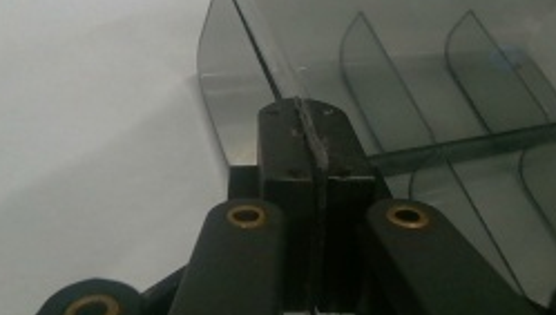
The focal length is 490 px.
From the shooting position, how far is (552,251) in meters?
0.18

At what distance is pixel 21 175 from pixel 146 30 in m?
0.07

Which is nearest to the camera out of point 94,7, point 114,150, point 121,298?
point 121,298

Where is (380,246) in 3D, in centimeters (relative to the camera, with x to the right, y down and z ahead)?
(1.4, 1.2, 6.9)

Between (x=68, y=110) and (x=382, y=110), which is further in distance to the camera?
(x=382, y=110)

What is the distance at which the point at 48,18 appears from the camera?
0.538 ft

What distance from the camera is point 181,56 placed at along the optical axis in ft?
0.58

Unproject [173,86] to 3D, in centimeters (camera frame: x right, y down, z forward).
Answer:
(-3.7, -2.5, 16.8)

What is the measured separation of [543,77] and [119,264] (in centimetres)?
18.8

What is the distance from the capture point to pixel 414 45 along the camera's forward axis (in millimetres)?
194

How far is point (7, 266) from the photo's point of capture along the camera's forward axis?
4.76 inches

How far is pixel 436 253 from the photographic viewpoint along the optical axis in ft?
0.22

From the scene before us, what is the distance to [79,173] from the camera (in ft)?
0.46

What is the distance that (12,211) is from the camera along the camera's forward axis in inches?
5.04

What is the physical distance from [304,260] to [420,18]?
14.0cm

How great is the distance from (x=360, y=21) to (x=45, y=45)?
11.2 cm

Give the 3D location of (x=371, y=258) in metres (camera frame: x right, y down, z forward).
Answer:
(0.013, 0.014, 0.072)

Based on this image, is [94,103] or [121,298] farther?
[94,103]

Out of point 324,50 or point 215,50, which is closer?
point 215,50

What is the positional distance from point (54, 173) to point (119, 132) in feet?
0.08

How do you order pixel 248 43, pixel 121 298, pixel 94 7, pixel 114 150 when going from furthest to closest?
pixel 94 7 > pixel 114 150 > pixel 248 43 > pixel 121 298

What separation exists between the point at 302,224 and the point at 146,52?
11.6 centimetres

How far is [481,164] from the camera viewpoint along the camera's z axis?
18.6 cm
